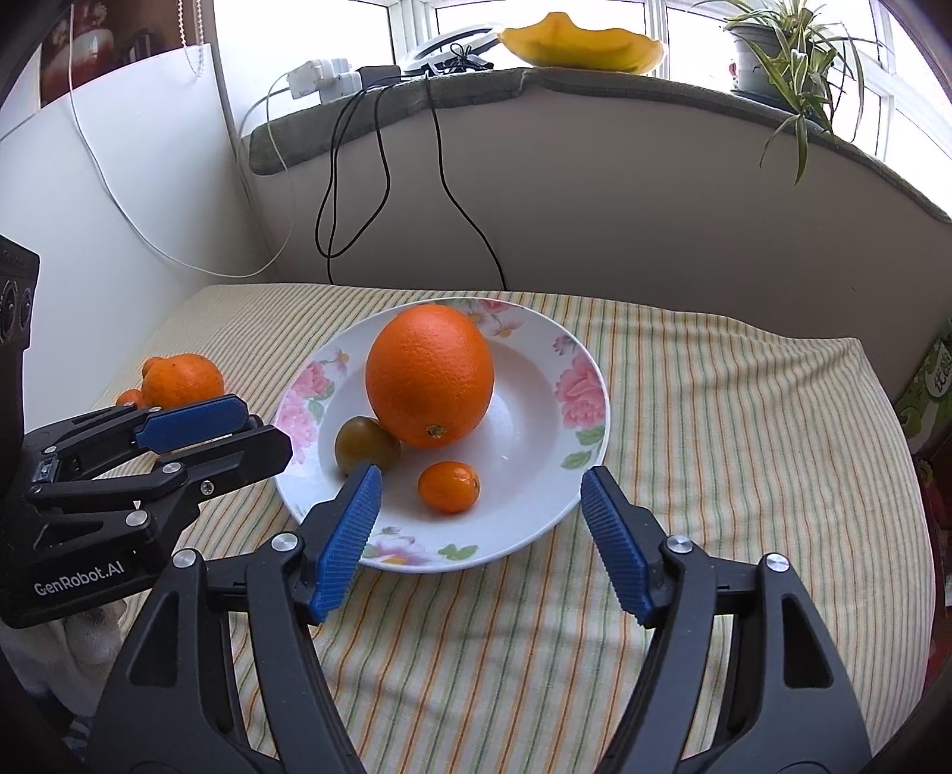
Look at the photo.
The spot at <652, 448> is 0.0 cm above the table.
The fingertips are 5.0 cm off the table.
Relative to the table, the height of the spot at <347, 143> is 13.0 cm.
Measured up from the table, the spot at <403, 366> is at 6.0 cm.
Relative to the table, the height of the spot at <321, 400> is 2.0 cm.
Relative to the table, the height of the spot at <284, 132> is 17.2 cm.
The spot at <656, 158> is 10.2 cm above the table.
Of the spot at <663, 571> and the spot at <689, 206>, the spot at <663, 571> is higher.
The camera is 16.5 cm above the table.
